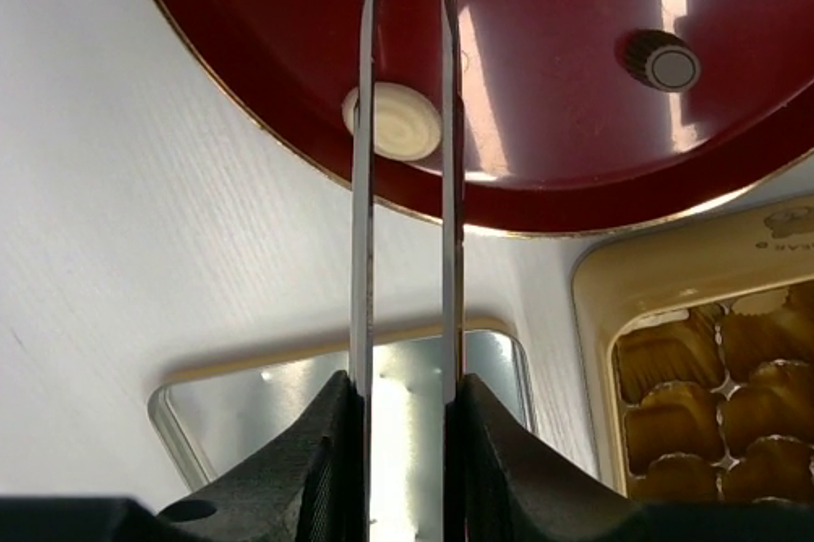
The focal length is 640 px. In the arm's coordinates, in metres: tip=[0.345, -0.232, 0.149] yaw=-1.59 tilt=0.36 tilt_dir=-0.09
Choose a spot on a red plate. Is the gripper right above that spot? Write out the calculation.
Red plate: pixel (801, 10)
Where the gripper would land: (399, 217)
Offset right in the image ~ 0.147 m
Offset up in the image ~ 0.072 m
Image right, in the arm's axes = (cos(yaw), sin(yaw)) = (cos(-1.59), sin(-1.59)) = (-0.019, -1.000)
Image up, in the arm's axes = (-sin(yaw), cos(yaw)) = (1.000, -0.019)
Move = offset right * image right + offset up * image up = 0.147 * (-0.019, -1.000) + 0.072 * (1.000, -0.019) = (0.069, -0.148) m
Target = tip + move = (0.345, -0.232) + (0.069, -0.148) = (0.414, -0.380) m
Length of the move = sqrt(0.069**2 + (-0.148)**2) = 0.163 m
Lined up (within 0.02 m)? 0.163 >= 0.02, so no
